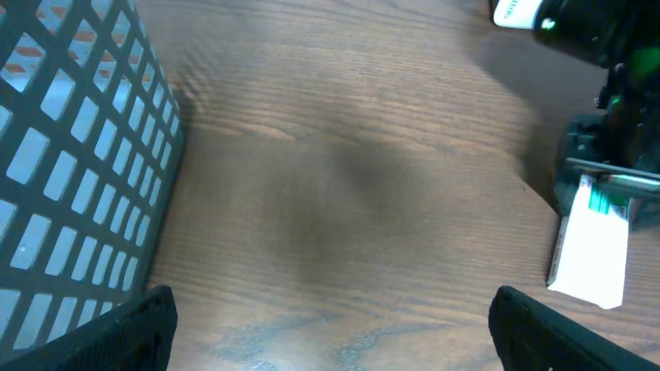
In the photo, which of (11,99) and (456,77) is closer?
(11,99)

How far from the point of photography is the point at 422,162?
1.207 ft

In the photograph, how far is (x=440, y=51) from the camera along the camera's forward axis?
0.432 m

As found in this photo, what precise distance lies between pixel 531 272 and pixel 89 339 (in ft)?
1.176

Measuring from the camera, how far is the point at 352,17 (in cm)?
45.2

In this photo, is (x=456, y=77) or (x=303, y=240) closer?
(x=303, y=240)

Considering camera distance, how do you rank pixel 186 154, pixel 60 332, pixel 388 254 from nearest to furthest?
pixel 60 332 → pixel 388 254 → pixel 186 154

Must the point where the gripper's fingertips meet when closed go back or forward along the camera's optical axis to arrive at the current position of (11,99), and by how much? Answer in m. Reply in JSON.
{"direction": "forward", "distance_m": 0.050}

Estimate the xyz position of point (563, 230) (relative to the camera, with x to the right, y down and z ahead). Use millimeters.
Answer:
(222, 42, 318)

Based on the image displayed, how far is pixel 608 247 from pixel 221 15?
511 mm

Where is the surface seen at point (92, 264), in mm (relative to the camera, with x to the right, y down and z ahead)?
(-156, 51, 216)

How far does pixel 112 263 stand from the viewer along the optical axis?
0.793 ft

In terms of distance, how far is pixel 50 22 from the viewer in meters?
0.161

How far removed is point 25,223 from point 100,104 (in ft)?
0.270

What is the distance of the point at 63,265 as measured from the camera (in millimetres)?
188

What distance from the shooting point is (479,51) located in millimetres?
434

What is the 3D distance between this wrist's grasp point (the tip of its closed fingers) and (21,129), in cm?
16.3

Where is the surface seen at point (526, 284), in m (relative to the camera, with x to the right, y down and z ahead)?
(0.187, 0.095, 0.319)

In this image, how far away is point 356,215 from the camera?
0.342m

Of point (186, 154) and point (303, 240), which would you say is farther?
point (186, 154)

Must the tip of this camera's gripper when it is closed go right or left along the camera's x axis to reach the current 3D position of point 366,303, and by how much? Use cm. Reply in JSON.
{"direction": "right", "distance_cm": 3.3}

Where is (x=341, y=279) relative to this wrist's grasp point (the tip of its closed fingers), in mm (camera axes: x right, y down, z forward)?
(10, 55, 221)

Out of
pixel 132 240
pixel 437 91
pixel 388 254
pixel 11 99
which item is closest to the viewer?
pixel 11 99

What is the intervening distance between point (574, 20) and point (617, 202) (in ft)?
0.564

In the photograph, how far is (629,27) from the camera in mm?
219

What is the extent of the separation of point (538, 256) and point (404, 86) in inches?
9.36

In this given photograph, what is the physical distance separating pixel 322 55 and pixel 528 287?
347mm
